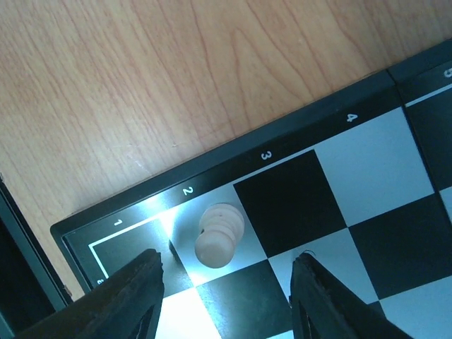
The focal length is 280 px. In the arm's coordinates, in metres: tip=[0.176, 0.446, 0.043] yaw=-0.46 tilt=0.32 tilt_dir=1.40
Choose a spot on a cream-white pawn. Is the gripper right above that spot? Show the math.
Cream-white pawn: pixel (222, 224)
Where the gripper would land: (232, 253)
Gap right in the picture ≈ -0.002 m
Gap up in the picture ≈ 0.017 m
Picture right, in the arm's axes = (cos(yaw), sin(yaw)) = (cos(-0.46), sin(-0.46)) = (0.896, -0.444)
Picture up, in the arm's axes = (-sin(yaw), cos(yaw)) = (0.444, 0.896)
Move = gap right * picture right + gap up * picture up = -0.002 * (0.896, -0.444) + 0.017 * (0.444, 0.896) = (0.006, 0.016) m
Goal = tip + move = (0.176, 0.446) + (0.006, 0.016) = (0.182, 0.462) m
Distance to move = sqrt(0.006^2 + 0.016^2) = 0.017 m
Lined up (within 0.02 m)? 0.017 < 0.02, so yes
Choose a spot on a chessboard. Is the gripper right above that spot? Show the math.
Chessboard: pixel (349, 186)
Where the gripper would land: (232, 253)
Gap right in the picture ≈ 0.041 m
Gap up in the picture ≈ 0.027 m
Picture right, in the arm's axes = (cos(yaw), sin(yaw)) = (cos(-0.46), sin(-0.46)) = (0.896, -0.444)
Picture up, in the arm's axes = (-sin(yaw), cos(yaw)) = (0.444, 0.896)
Move = gap right * picture right + gap up * picture up = 0.041 * (0.896, -0.444) + 0.027 * (0.444, 0.896) = (0.049, 0.006) m
Goal = tip + move = (0.176, 0.446) + (0.049, 0.006) = (0.225, 0.452) m
Distance to move = sqrt(0.049^2 + 0.006^2) = 0.049 m
Lined up (within 0.02 m)? 0.049 >= 0.02, so no
